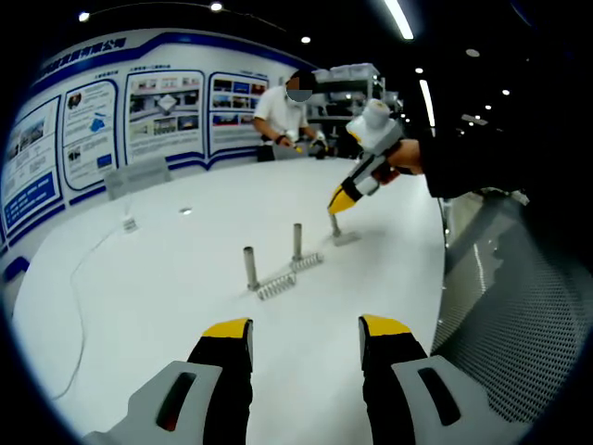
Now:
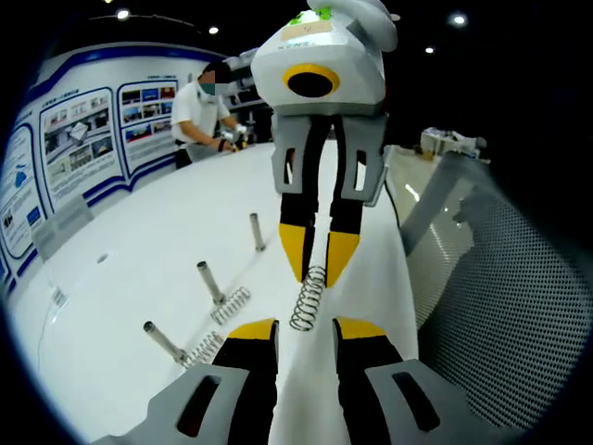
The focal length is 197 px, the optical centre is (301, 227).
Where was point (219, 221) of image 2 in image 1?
[302, 209]
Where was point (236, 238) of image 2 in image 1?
[316, 224]
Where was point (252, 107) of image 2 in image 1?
[337, 121]
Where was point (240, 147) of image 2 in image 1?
[321, 157]
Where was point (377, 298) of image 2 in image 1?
[415, 288]
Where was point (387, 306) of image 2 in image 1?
[421, 295]
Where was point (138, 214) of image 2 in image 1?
[223, 187]
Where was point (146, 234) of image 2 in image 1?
[233, 203]
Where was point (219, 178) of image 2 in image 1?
[302, 178]
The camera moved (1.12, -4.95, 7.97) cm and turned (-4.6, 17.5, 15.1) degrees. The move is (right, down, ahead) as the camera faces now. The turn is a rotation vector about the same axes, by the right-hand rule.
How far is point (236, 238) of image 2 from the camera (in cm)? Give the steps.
Match in image 1: (316, 224)
Lens distortion: small
Corrected for the turn = (316, 224) rotated by (4.6, -17.5, -15.1) degrees = (252, 212)
Parallax in y = 212 − 238 = -26 px
Pixels from centre = 212 − 227 = -15 px
Depth = (focal length × move down − pixels from centre × move ahead) ÷ parallax = (197 × (-4.95) − (-15) × 7.97) ÷ (-26) = (-975.15 − (-119.55)) ÷ (-26) = -855.6 ÷ (-26) = 32.9 cm
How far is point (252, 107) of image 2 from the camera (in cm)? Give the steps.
Match in image 1: (337, 121)
Lens distortion: too large to triangulate
Estimated depth ≈ 227.0 cm
